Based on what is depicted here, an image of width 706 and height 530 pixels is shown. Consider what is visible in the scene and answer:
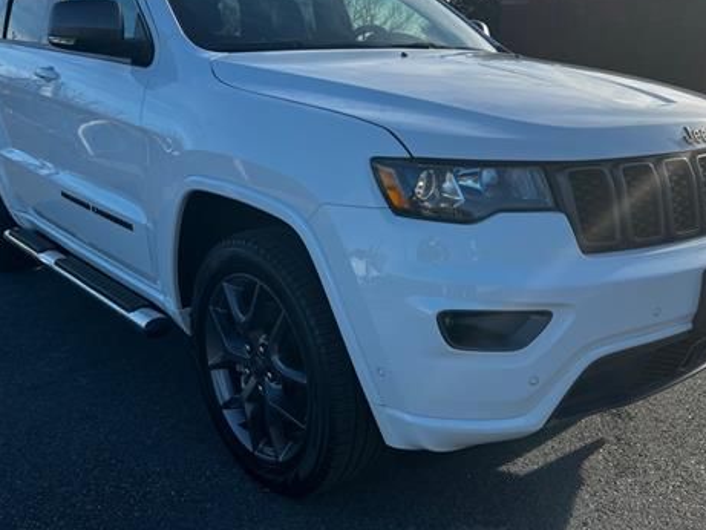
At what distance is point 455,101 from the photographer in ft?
7.20

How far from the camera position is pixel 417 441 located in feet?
6.89

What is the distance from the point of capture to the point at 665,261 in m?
2.11

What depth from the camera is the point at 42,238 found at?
4338 millimetres

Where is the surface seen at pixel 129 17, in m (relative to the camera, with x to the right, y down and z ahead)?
(-0.92, -1.02, 3.19)

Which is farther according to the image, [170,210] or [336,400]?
[170,210]

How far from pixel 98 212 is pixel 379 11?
5.18 feet

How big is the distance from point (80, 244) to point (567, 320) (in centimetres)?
261

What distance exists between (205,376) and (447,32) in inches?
79.8

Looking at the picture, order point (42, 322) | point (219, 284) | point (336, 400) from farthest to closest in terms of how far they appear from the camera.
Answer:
point (42, 322) > point (219, 284) > point (336, 400)

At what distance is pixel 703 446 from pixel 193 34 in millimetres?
2466

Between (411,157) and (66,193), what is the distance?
2284 mm

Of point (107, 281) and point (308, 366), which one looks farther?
point (107, 281)

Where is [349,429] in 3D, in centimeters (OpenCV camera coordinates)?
(-1, 49, 229)

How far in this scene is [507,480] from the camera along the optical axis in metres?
2.71

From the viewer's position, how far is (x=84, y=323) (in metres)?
4.24

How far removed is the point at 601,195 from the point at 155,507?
5.71 feet

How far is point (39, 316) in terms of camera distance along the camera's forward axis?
4353mm

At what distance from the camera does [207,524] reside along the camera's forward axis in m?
2.51

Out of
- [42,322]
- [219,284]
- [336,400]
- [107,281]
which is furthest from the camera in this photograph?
[42,322]

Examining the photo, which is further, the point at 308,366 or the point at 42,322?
the point at 42,322

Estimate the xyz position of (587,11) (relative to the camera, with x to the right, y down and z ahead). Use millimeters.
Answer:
(8760, -9475, 28258)

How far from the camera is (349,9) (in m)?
3.50
